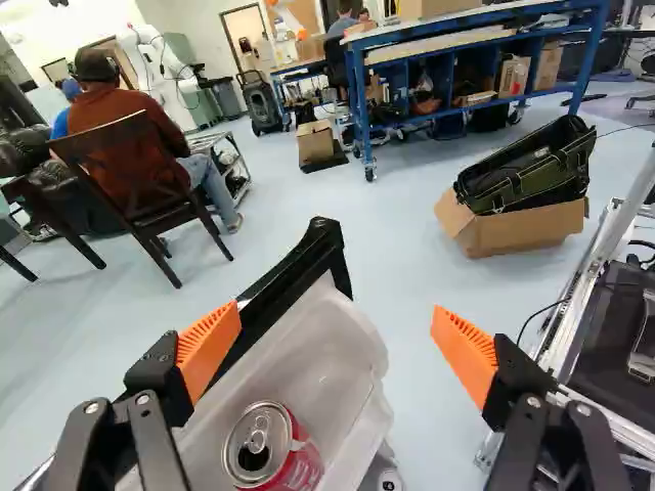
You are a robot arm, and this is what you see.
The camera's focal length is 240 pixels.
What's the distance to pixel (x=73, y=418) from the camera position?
9.1 cm or so.

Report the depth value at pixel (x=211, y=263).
I'd estimate 167.1 cm.

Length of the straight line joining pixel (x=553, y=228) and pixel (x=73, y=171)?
218.8 cm

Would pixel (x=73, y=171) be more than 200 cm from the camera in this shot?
no

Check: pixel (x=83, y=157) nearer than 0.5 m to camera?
no

